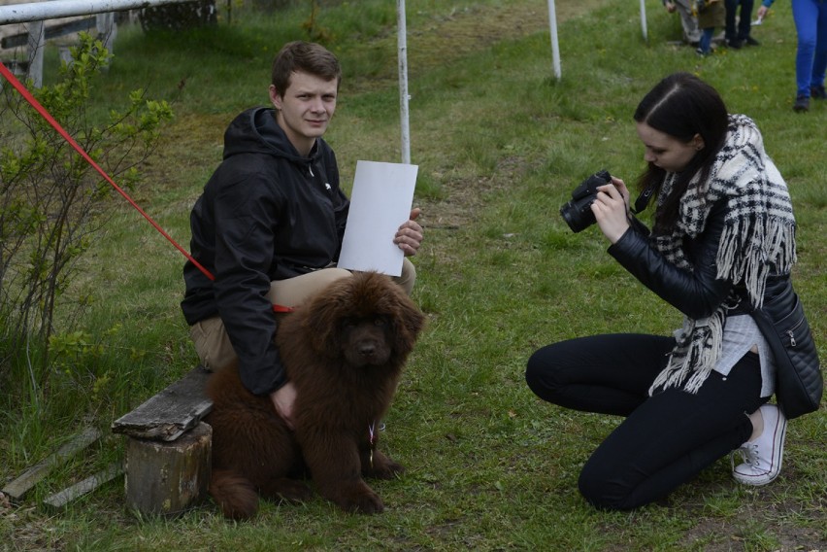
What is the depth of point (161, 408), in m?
3.770
